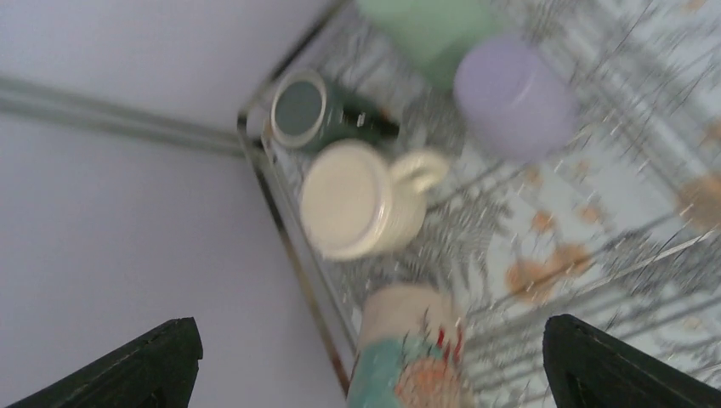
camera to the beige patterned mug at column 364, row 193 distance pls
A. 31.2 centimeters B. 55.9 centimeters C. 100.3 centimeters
A
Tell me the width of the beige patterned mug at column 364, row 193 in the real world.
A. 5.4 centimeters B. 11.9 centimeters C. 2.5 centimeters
B
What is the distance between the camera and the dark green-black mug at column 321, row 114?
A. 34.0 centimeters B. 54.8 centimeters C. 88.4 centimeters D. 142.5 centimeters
A
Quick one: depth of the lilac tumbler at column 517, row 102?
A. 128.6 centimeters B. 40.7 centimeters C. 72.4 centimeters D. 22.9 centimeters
D
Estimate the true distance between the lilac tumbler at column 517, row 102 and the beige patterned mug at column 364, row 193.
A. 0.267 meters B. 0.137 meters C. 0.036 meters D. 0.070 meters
B
